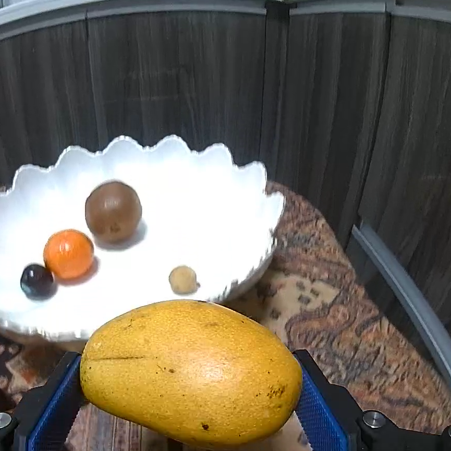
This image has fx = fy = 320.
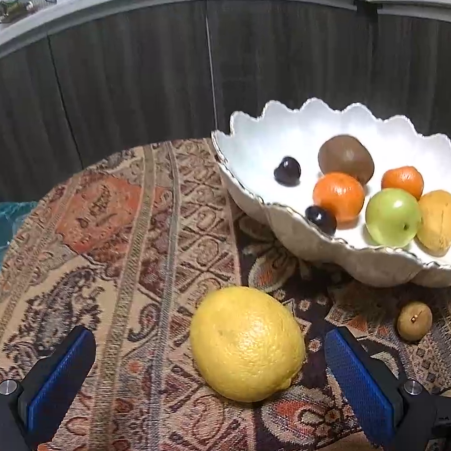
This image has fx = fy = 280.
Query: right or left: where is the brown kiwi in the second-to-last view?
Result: left
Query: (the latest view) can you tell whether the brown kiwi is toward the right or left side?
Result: right
